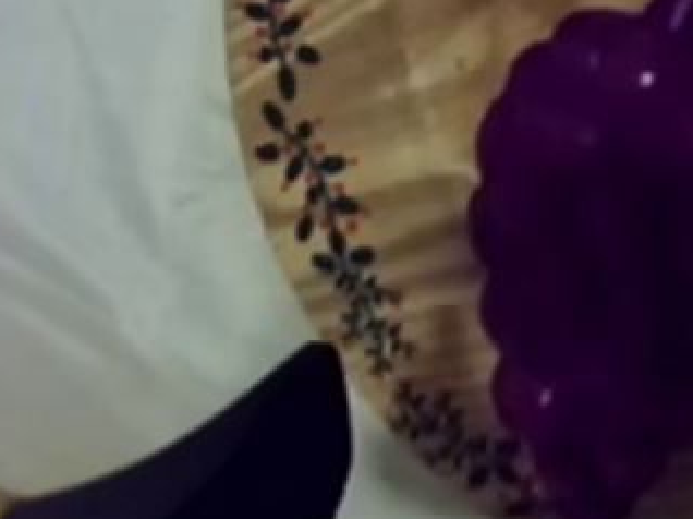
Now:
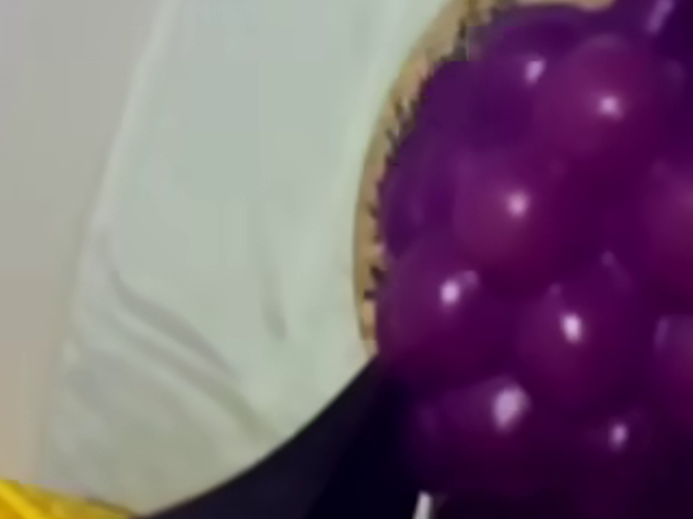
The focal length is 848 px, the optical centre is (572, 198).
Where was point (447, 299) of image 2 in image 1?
moved
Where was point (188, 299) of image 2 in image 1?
[24, 200]
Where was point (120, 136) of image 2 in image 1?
out of view
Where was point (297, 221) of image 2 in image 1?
[143, 49]
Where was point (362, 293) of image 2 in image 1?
[257, 153]
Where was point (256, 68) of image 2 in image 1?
out of view
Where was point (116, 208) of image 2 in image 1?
out of view
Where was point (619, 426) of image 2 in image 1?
moved
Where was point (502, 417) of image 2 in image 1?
moved
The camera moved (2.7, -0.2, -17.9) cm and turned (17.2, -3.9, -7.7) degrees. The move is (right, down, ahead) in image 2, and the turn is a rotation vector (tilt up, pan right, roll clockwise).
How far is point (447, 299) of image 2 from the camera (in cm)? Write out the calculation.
Same point in image 1: it moved, so can't triangulate
Estimated depth: about 9.9 cm
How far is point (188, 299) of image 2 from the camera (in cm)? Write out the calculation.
Same point in image 1: (24, 200)
Lens distortion: too large to triangulate
Estimated depth: about 47.3 cm
